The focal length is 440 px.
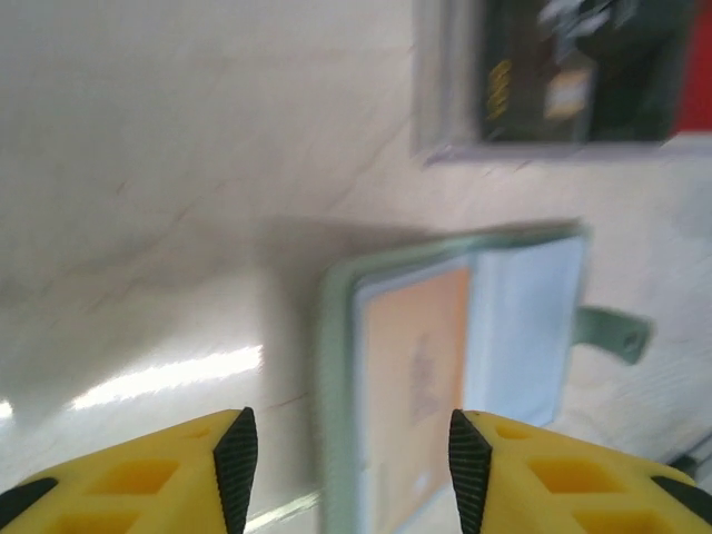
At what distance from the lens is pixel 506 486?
62 millimetres

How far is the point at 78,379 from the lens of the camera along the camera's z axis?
0.10m

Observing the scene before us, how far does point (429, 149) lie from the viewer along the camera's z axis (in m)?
0.15

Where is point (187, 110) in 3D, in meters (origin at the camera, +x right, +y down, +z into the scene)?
(-0.039, -0.038, 0.105)

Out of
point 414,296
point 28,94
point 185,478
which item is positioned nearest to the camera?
point 185,478

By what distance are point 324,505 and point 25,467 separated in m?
0.10

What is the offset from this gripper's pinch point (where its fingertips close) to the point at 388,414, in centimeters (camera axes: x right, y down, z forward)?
(1.2, 1.1, 4.7)

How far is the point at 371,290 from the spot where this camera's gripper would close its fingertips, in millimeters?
45

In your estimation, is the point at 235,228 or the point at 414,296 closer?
the point at 235,228

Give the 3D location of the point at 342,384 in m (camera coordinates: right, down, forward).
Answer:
(-0.002, 0.036, 0.136)

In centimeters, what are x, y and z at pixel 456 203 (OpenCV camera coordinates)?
(4.0, -2.4, 16.1)

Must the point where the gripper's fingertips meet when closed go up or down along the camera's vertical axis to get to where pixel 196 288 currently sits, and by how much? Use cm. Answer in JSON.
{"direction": "up", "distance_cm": 3.0}

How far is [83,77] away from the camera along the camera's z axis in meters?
0.09

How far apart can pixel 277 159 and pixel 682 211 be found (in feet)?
0.91

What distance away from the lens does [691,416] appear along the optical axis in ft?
1.24

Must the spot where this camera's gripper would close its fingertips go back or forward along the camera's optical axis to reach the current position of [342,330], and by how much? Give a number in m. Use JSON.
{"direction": "forward", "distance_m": 0.040}

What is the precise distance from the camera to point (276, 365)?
0.441 ft

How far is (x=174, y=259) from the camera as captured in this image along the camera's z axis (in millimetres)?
111

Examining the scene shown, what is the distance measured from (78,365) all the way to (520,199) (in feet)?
0.54

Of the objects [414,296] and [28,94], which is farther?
[414,296]

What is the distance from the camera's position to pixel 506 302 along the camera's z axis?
0.18 metres

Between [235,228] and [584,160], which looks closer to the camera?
[235,228]

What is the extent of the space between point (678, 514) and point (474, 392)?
0.421 ft

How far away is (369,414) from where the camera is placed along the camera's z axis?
13.5 centimetres

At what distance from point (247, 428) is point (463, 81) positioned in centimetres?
13.0

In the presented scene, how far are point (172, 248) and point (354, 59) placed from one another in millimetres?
74

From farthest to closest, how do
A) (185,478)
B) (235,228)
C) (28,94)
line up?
1. (235,228)
2. (28,94)
3. (185,478)
